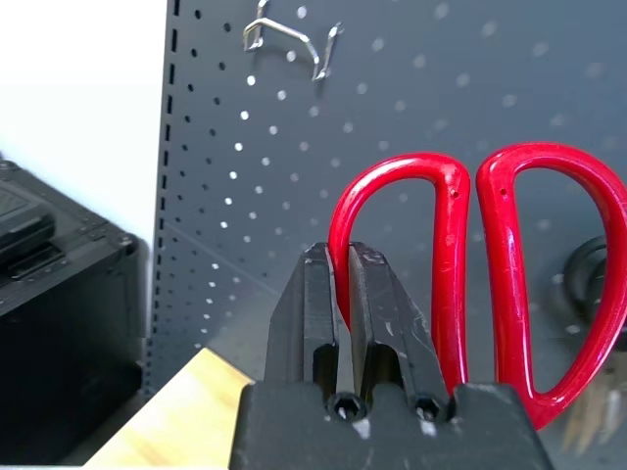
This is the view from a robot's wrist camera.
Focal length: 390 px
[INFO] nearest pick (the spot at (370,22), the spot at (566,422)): The spot at (370,22).
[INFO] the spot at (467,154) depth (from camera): 206 mm.
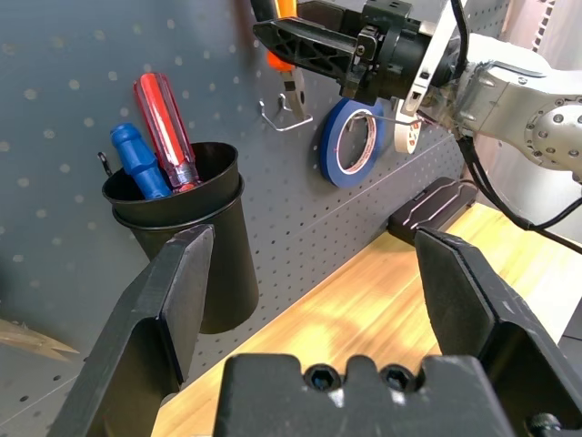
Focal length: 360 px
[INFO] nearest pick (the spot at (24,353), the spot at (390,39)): The spot at (390,39).
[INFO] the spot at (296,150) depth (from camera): 393 mm.
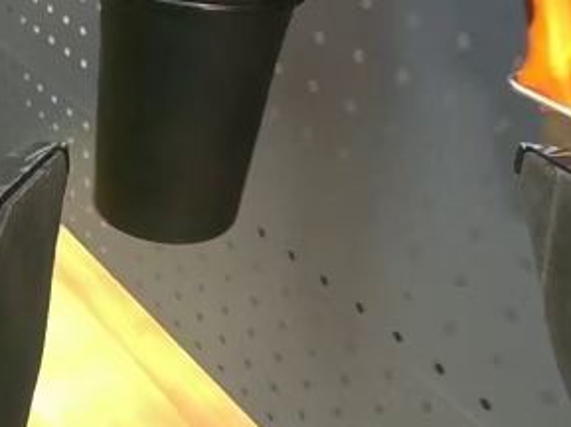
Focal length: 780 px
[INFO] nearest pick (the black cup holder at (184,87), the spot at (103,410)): The black cup holder at (184,87).
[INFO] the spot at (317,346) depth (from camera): 426 mm.
